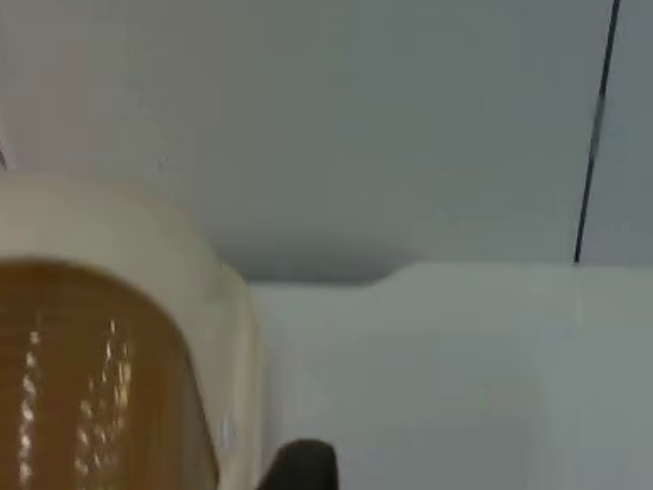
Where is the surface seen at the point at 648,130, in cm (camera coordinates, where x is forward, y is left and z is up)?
(64.1, -20.4, 7.3)

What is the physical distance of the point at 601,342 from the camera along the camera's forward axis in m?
0.679

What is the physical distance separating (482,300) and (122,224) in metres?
0.350

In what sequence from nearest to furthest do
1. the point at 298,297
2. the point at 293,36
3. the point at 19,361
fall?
the point at 19,361 < the point at 293,36 < the point at 298,297

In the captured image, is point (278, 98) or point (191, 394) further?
point (278, 98)

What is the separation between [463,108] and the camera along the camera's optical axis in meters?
0.642

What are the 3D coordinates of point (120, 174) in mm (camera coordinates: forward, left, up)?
(711, 141, 49)

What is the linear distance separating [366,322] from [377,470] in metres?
0.121

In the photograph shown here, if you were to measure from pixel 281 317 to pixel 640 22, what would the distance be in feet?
1.002

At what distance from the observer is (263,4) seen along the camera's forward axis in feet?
1.973

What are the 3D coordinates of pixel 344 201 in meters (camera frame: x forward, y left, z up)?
(0.710, -0.012, 0.030)

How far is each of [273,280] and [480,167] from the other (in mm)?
189

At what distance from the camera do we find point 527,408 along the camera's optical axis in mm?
642

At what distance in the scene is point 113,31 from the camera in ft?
2.053

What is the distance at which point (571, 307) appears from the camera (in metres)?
0.704

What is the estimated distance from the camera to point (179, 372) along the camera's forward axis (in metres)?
0.416

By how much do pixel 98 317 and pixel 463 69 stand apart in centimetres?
31.2

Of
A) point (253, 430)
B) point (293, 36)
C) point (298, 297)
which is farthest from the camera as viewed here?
point (298, 297)

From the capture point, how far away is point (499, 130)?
65.3 centimetres

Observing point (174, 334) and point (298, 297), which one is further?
point (298, 297)

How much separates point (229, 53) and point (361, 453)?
257 mm

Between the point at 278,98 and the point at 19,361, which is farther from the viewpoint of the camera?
the point at 278,98

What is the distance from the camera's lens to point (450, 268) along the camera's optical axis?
74.0cm
